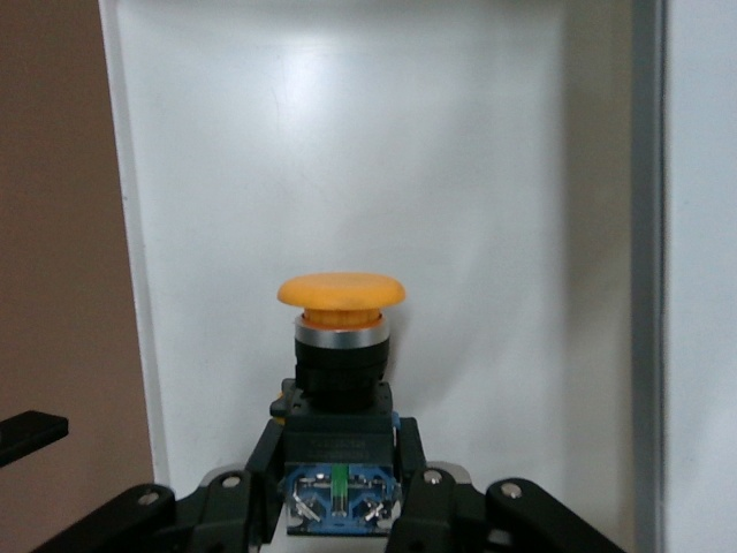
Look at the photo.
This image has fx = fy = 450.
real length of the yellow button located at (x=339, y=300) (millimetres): 44
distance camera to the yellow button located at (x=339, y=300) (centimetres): 15
